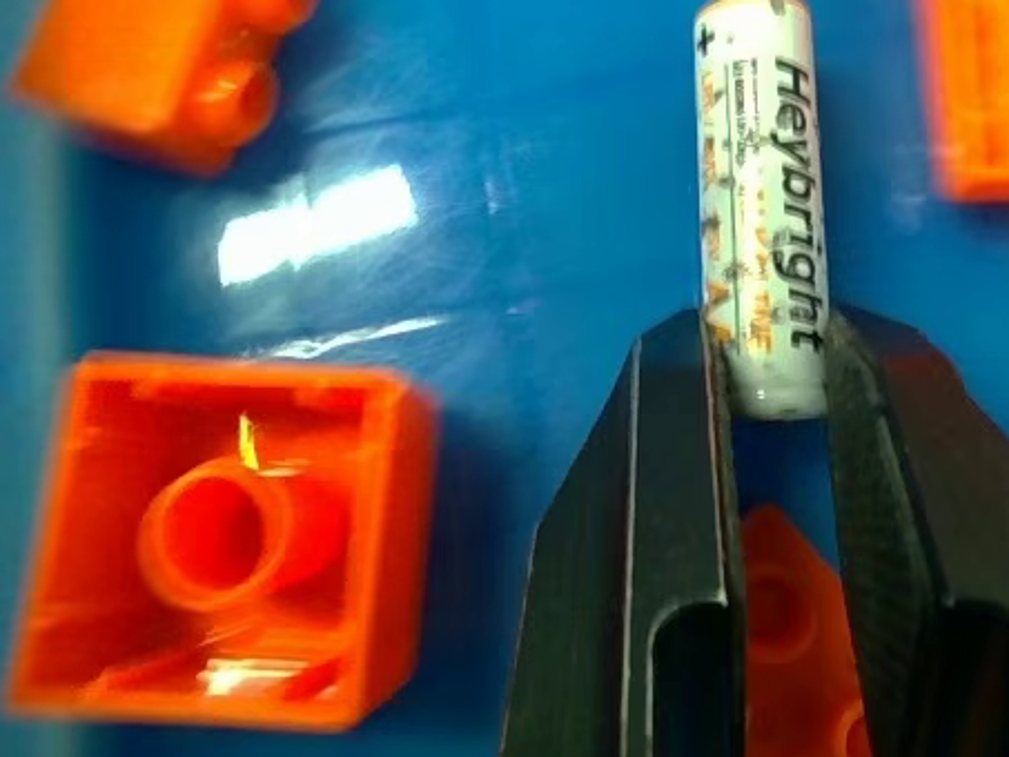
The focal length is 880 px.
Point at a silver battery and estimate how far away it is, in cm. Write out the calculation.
Position in the image: (760, 205)
Edge pixels: (699, 209), (821, 202)
Span in pixels = sqrt((821 - 699)**2 + (209 - 202)**2) = 122 px
Real span ~ 1.4 cm
Distance from the camera = focal length * real span / span in pixels = 880 * 1.4 / 122 = 10.1 cm
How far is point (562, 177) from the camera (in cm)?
11.8
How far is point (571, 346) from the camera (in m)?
0.112
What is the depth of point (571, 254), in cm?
11.5
